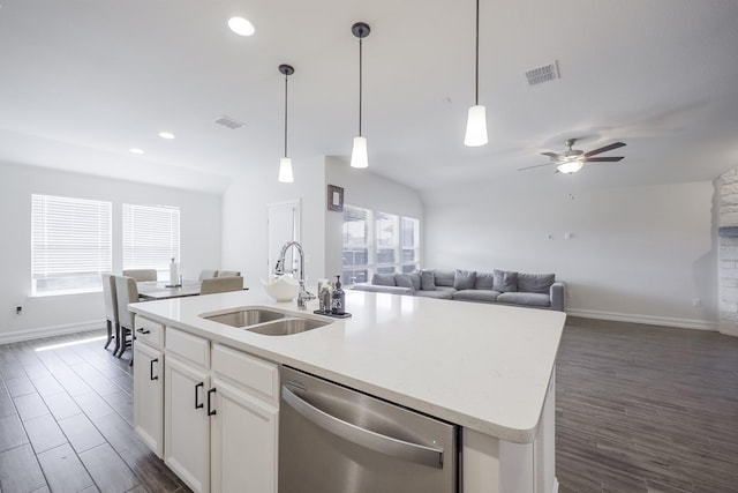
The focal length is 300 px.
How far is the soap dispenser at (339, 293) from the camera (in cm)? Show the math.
Edges: (337, 275), (339, 316)
Real size ~ 23.1 cm
Apparent size = sqrt((339 - 337)**2 + (316 - 275)**2) = 41 px
Distance = focal length * real size / apparent size = 300 * 23.1 / 41 = 169.0 cm
